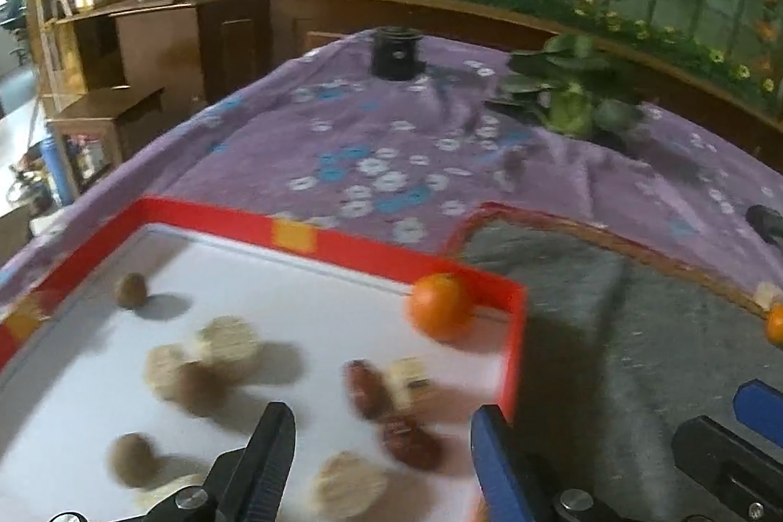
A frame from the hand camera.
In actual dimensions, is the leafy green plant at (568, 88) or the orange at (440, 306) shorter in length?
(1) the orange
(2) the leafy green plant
1

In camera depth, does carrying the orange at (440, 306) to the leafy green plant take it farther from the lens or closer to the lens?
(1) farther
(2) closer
1

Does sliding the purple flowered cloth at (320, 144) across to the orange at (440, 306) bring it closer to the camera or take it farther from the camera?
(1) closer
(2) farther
1

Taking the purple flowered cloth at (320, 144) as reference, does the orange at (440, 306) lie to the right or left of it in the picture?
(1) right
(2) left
1

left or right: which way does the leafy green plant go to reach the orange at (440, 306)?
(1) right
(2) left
2

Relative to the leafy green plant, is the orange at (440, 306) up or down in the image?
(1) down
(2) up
1

